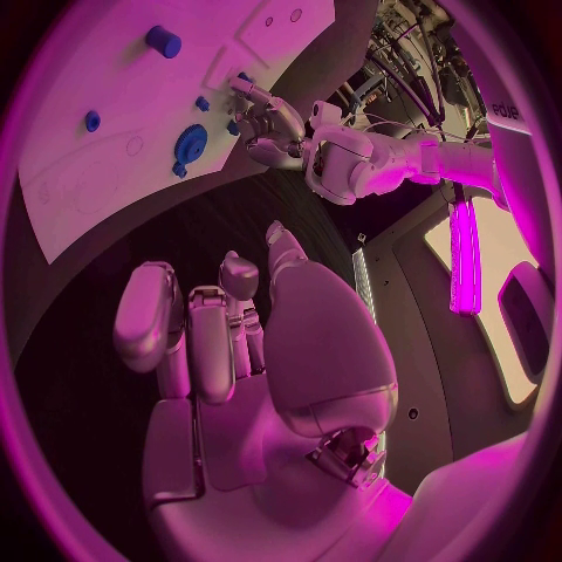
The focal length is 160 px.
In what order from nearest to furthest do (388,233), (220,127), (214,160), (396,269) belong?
1. (220,127)
2. (214,160)
3. (396,269)
4. (388,233)

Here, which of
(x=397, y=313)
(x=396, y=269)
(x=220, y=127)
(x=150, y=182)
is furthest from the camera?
(x=396, y=269)

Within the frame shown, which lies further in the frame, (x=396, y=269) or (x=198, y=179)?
(x=396, y=269)

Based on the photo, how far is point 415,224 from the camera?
191.9 cm

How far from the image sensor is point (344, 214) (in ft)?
8.299

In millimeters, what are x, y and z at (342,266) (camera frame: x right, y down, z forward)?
(1050, -184, 2389)

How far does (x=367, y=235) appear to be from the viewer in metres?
2.557

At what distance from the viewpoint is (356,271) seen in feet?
8.142

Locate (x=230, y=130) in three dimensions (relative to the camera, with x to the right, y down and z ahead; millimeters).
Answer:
(-90, -234, 247)

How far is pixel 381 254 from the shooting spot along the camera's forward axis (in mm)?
2198

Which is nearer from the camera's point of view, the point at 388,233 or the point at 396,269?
the point at 396,269

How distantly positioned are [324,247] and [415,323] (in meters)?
1.346

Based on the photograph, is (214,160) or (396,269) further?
(396,269)

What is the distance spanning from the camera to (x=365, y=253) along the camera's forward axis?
99.54 inches

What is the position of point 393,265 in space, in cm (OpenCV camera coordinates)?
(166.8, -17.7, 188.0)

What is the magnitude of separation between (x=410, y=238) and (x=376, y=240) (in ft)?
2.157

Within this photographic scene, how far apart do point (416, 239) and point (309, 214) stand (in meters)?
1.654

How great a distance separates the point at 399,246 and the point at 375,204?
76.7 cm

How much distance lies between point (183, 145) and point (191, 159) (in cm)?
2.9

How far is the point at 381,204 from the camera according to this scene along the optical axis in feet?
7.557

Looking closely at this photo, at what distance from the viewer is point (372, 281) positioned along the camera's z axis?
204.0 centimetres

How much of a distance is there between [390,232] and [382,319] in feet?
4.812

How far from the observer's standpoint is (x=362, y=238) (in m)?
2.577
